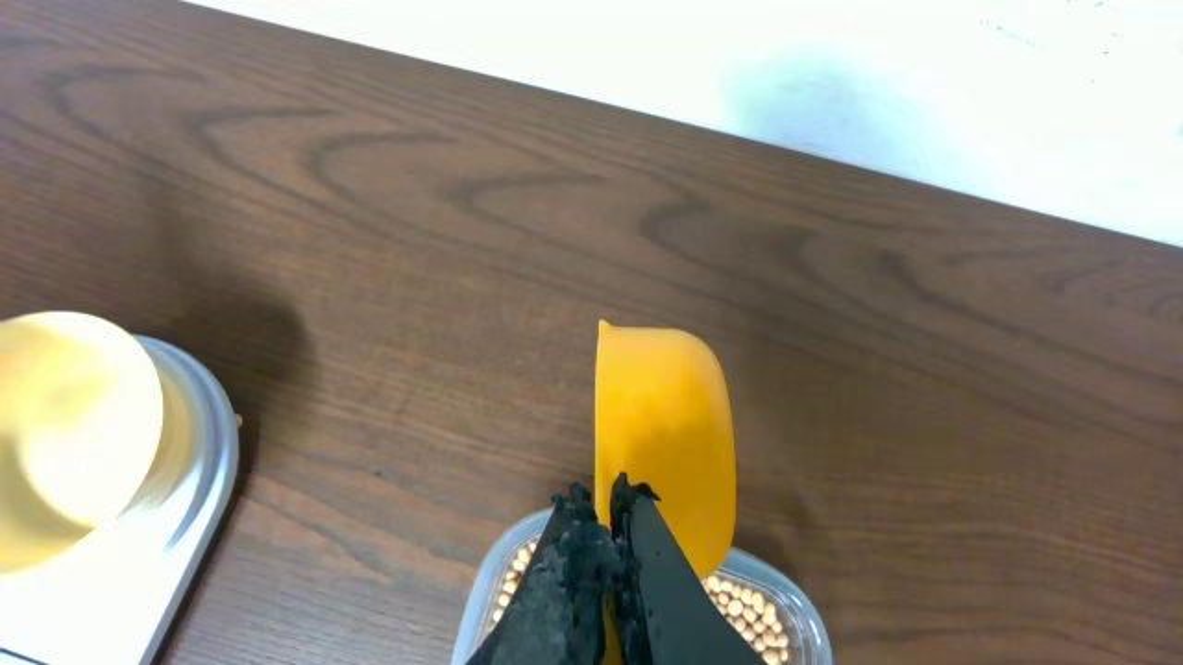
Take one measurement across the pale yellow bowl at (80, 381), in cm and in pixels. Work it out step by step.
Actual span ≈ 10.9 cm
Opposite edges: (81, 314), (81, 536)
Span in pixels = 536 - 314 = 222 px
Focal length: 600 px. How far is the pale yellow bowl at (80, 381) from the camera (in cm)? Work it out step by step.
Depth = focal length · actual span / span in pixels = 600 · 10.9 / 222 = 29.5 cm
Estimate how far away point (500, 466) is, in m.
0.353
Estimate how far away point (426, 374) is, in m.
0.370
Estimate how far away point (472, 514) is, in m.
0.343
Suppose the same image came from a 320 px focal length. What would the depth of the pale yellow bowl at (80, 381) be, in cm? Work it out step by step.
Depth = focal length · actual span / span in pixels = 320 · 10.9 / 222 = 15.7 cm
